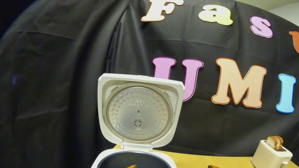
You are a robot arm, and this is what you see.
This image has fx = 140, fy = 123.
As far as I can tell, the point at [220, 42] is 0.667 meters from the camera.
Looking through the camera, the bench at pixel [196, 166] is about 0.459 meters away.
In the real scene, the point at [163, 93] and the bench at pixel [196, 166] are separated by 0.443 meters, point to point.
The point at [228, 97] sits 0.630 meters from the camera.
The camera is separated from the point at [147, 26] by 0.850 meters.
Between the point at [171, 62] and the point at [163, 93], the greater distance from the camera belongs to the point at [171, 62].
